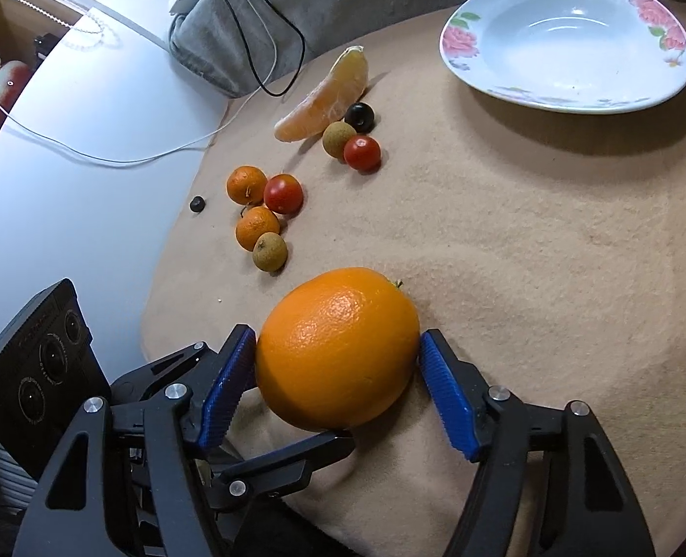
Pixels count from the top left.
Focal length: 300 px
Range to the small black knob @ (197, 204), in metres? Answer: 0.371 m.
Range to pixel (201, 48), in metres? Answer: 0.329 m.
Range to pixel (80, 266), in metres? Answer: 0.324 m.
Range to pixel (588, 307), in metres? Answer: 0.087 m.
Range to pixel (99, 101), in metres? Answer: 0.294 m.
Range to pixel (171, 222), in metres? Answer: 0.439 m.
